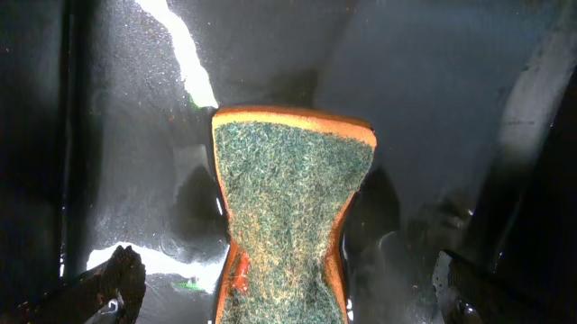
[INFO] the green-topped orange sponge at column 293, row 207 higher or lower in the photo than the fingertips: higher
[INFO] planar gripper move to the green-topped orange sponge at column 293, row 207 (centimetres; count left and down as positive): (-0.2, -1.7)
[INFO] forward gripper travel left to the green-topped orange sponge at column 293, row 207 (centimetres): 0.9
